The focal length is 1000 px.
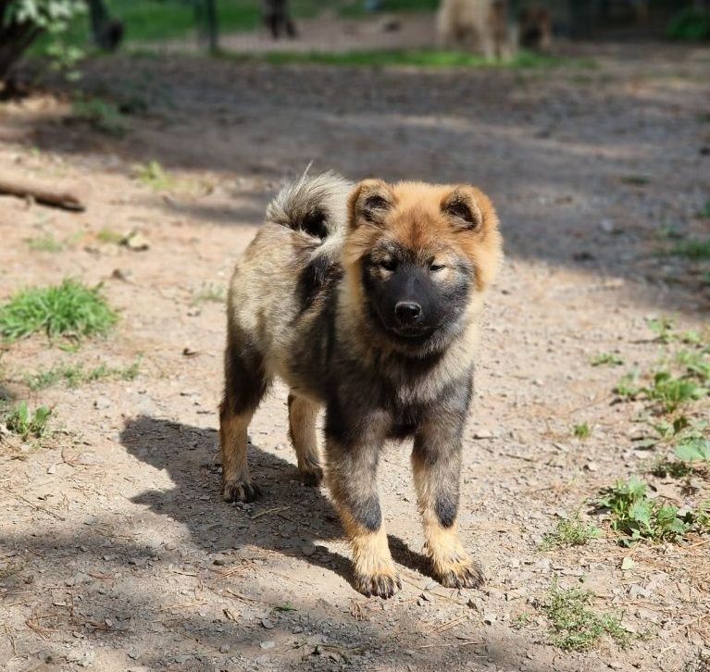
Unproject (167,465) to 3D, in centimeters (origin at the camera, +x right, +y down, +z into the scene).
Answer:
(-100, 69, 533)

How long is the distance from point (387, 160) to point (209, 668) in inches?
299

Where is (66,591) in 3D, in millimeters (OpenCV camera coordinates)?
(-1210, 1068, 4180)

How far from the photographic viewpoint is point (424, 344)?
4156 millimetres

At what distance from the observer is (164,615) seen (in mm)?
4074

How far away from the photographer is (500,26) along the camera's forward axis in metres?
18.4

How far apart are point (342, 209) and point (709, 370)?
8.96 ft

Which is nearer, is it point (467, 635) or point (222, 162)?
point (467, 635)

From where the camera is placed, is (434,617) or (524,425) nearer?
(434,617)

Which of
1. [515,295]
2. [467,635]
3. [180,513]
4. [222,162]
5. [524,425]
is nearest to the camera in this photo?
[467,635]

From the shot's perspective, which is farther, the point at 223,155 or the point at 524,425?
the point at 223,155

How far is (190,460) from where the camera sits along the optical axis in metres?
5.42

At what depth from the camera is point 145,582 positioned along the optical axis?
169 inches

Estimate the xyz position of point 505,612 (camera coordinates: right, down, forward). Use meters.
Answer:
(0.65, 1.18, 4.27)

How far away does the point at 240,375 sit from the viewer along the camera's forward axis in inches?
197

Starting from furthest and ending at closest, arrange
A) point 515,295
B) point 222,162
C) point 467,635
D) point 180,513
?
1. point 222,162
2. point 515,295
3. point 180,513
4. point 467,635

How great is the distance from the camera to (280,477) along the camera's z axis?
5391 millimetres

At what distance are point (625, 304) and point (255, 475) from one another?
3.48 meters

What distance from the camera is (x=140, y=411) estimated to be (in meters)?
5.82

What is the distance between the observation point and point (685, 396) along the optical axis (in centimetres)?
593

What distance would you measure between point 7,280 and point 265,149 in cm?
428

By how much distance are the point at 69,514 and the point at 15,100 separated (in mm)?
7190

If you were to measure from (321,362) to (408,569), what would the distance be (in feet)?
3.37
